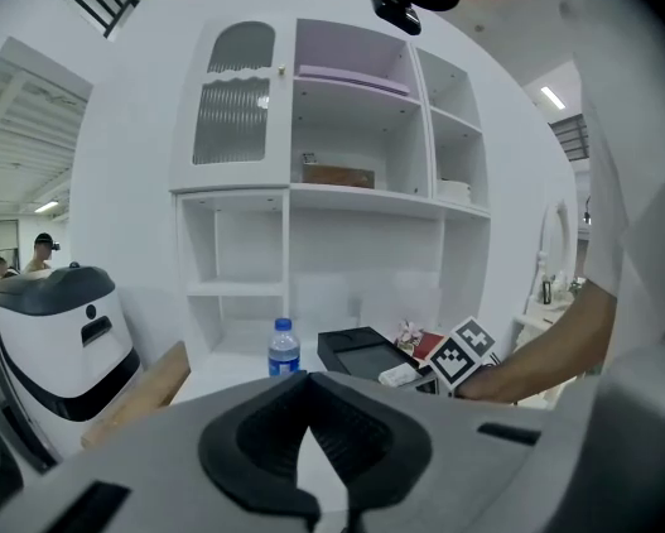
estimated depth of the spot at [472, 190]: 65 cm
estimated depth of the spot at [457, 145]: 68 cm
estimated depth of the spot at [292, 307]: 78 cm
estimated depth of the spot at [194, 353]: 43 cm
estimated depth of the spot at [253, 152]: 39 cm
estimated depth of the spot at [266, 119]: 39 cm
